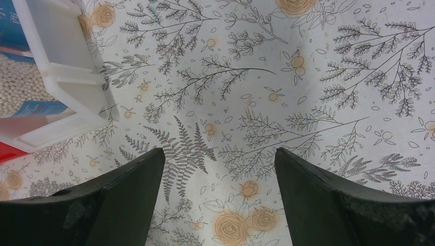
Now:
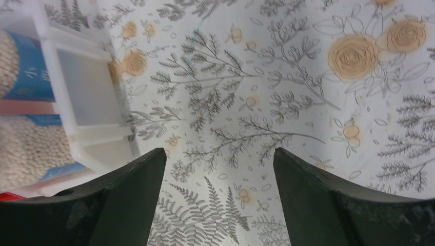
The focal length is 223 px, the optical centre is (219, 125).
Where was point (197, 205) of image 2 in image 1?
[169, 143]
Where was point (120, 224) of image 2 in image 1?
on the gripper
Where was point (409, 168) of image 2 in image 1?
[345, 89]
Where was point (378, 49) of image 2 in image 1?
out of view
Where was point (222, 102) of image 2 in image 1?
[186, 46]
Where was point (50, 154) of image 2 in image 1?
[24, 86]
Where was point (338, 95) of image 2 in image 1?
[285, 30]
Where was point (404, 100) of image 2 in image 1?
[339, 30]
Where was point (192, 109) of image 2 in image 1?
[160, 54]
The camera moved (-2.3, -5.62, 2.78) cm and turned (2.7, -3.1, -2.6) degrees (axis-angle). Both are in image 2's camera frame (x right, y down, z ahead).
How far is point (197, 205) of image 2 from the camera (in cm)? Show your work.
In image 1: (169, 143)
Lens distortion: small
With the camera's turn undone = (169, 143) rotated by (-2.7, 3.1, 2.6) degrees = (180, 151)
Shift in y = 151 − 205 = -54 px
Pixels from centre = 151 − 125 = 26 px
Depth = (focal length × move down − pixels from centre × move ahead) / shift = (223 × (-5.62) − 26 × 2.78) / (-54) = (-1253.26 − 72.28) / (-54) = -1325.54 / (-54) = 24.5 cm
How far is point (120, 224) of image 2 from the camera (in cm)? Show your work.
In image 1: it moves with the camera, so can't triangulate
Depth ≈ 8.5 cm
